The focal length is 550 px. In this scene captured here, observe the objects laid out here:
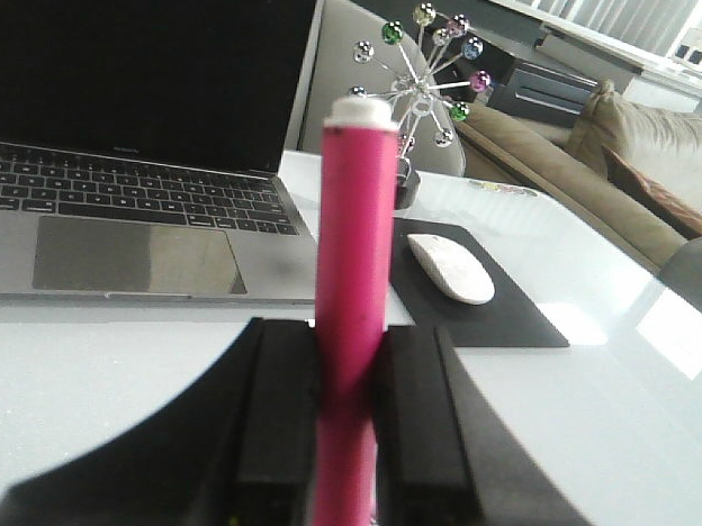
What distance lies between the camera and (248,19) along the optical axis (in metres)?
0.509

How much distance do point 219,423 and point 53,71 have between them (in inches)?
19.18

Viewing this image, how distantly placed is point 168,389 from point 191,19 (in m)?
0.337

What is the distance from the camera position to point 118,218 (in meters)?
0.431

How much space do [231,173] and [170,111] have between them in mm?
83

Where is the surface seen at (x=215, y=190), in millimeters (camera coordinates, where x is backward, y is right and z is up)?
(-520, -128, 69)

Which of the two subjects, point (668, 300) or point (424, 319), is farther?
point (668, 300)

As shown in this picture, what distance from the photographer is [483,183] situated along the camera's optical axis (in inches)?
33.44

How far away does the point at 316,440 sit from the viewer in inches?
4.00

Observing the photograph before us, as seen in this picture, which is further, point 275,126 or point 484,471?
point 275,126

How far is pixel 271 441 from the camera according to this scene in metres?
0.081

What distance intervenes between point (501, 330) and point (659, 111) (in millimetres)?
1503

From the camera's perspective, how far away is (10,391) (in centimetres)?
29.3

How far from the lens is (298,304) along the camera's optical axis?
43.4 cm

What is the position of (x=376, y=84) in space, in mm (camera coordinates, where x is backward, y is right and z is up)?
(-856, 40, 280)

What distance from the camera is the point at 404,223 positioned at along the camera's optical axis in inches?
24.71

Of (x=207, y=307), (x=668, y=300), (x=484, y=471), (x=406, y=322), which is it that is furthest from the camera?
(x=668, y=300)

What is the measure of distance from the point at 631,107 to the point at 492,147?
44.6 cm

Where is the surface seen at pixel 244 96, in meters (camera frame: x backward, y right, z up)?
(-0.540, -0.105, 0.165)

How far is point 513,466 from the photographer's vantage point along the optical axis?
76mm

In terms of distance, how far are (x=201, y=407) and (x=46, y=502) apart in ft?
0.081

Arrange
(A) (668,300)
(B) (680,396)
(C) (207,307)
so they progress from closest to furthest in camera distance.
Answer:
(C) (207,307) → (B) (680,396) → (A) (668,300)

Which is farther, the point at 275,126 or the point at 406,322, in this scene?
the point at 275,126
